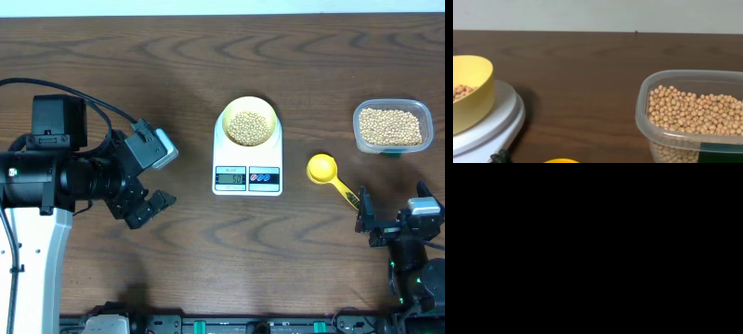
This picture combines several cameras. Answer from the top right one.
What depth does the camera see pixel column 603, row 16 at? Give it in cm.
60.0 cm
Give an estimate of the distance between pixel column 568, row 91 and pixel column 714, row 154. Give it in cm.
26.0 cm
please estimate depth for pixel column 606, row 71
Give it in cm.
48.3 cm
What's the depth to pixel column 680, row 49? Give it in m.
0.526 m
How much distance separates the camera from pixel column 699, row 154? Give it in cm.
23.8 cm
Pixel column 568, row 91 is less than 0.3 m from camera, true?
No
